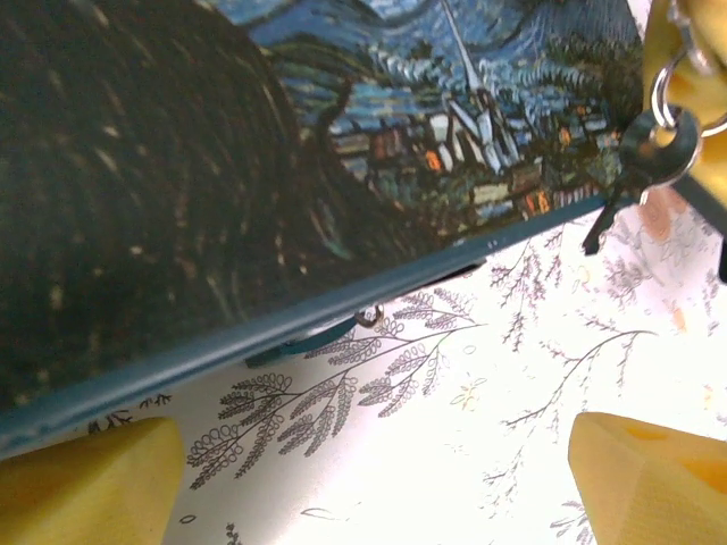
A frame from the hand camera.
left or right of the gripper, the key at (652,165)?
right
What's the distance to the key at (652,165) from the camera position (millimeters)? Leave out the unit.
92
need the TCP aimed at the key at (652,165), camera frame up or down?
up
